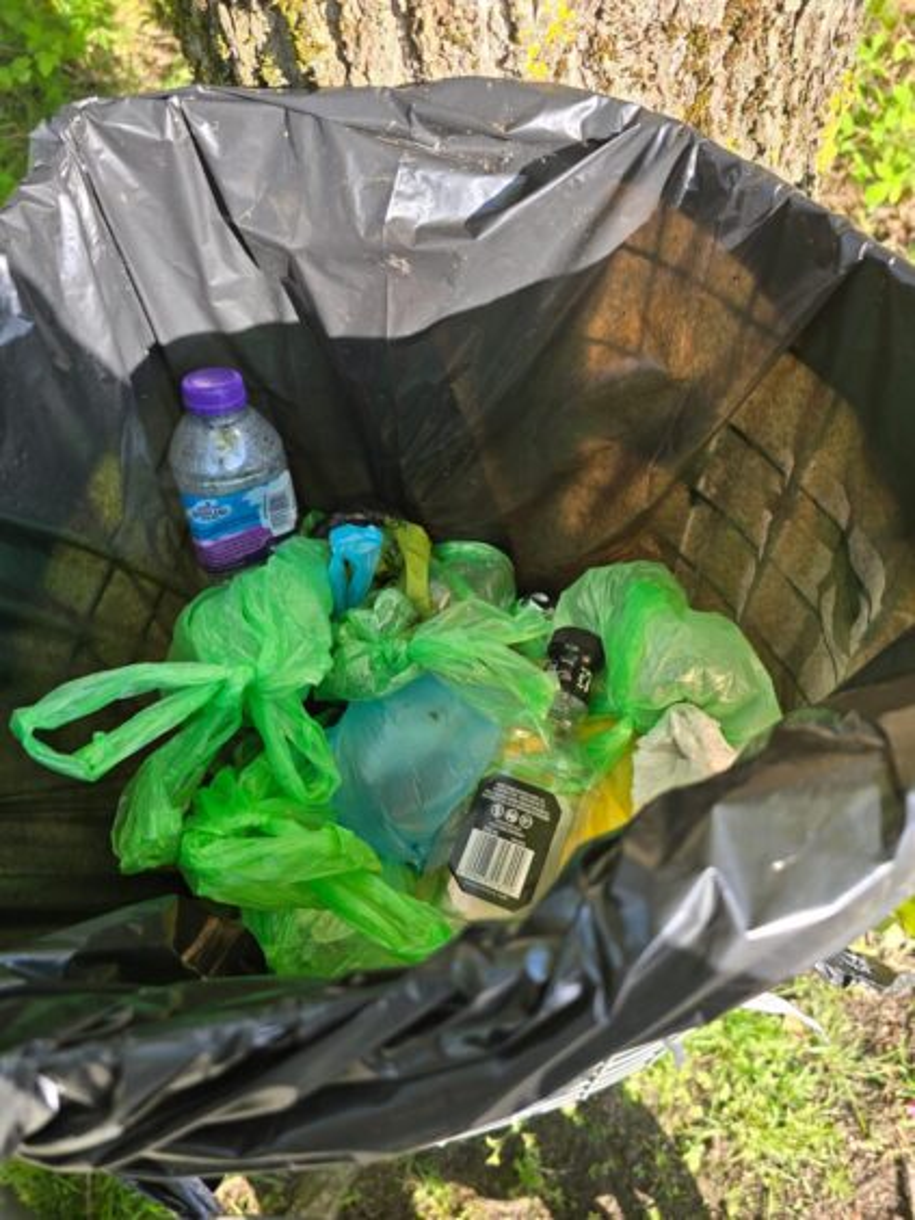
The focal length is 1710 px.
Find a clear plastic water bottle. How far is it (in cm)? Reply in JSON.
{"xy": [230, 472], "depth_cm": 98.6}
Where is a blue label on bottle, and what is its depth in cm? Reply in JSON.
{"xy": [241, 522], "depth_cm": 99.9}
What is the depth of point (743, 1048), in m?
1.069
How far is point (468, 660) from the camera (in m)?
0.951
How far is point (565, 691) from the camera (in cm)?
99.1
